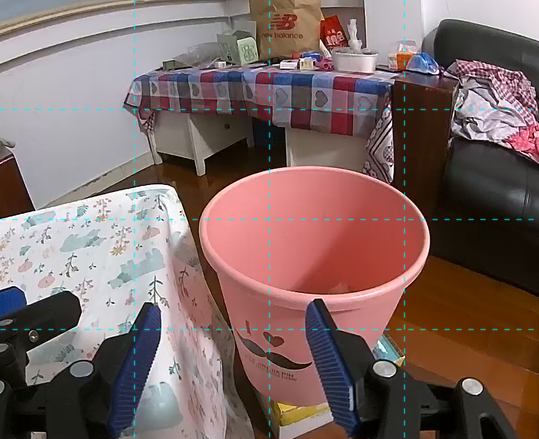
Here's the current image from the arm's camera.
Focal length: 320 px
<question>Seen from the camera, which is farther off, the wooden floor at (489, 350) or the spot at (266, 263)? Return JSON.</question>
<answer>{"estimate": "wooden floor at (489, 350)"}</answer>
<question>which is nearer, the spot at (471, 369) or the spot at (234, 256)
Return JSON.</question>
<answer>{"estimate": "spot at (234, 256)"}</answer>
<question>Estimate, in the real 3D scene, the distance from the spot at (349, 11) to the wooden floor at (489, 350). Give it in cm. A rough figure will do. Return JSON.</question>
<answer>{"estimate_cm": 165}</answer>
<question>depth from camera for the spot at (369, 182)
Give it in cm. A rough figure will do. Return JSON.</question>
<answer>{"estimate_cm": 37}</answer>
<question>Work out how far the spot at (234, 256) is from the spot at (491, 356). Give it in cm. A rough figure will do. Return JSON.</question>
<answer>{"estimate_cm": 78}</answer>
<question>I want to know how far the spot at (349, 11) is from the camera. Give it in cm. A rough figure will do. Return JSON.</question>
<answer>{"estimate_cm": 141}</answer>
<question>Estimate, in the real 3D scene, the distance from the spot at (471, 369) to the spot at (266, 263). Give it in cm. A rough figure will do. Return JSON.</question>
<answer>{"estimate_cm": 65}</answer>
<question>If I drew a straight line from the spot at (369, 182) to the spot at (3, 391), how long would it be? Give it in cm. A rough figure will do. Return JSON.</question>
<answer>{"estimate_cm": 38}</answer>
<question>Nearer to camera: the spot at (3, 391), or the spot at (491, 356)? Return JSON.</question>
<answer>{"estimate": "spot at (3, 391)"}</answer>
